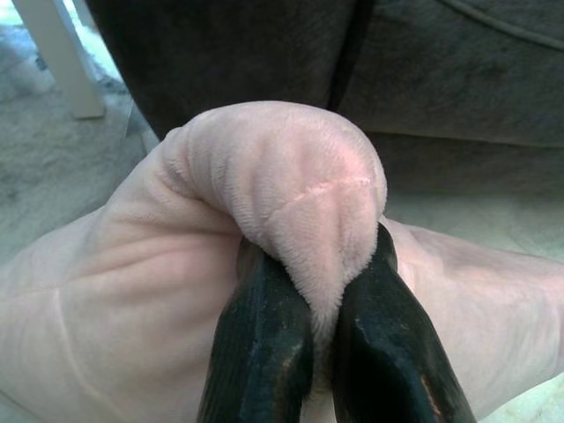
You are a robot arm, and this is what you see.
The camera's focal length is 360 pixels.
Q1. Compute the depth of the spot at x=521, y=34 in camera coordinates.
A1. About 278 mm.

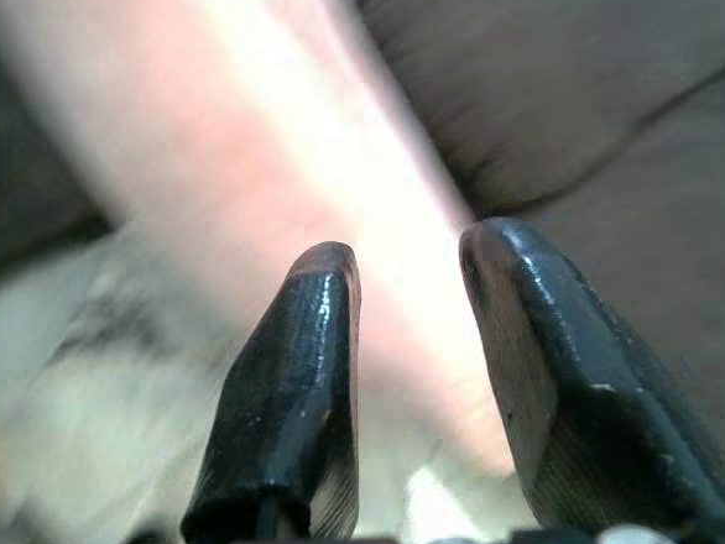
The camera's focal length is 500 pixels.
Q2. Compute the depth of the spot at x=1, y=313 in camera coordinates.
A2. About 846 mm.

